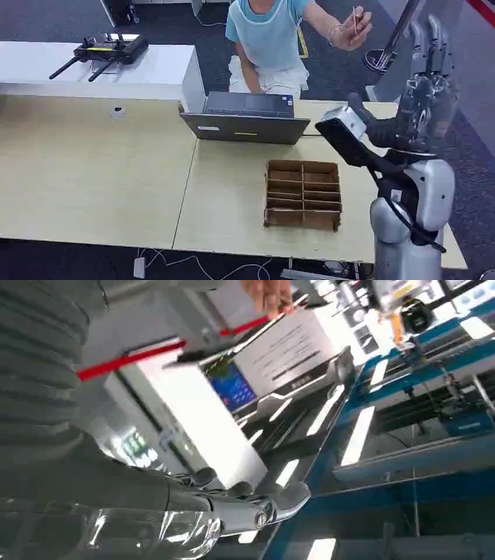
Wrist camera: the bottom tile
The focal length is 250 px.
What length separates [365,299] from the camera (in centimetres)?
168.3

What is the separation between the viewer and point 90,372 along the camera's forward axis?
1153mm

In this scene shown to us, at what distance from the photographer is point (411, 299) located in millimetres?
1553

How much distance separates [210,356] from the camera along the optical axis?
1.381 metres

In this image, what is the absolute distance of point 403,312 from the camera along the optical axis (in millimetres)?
1613
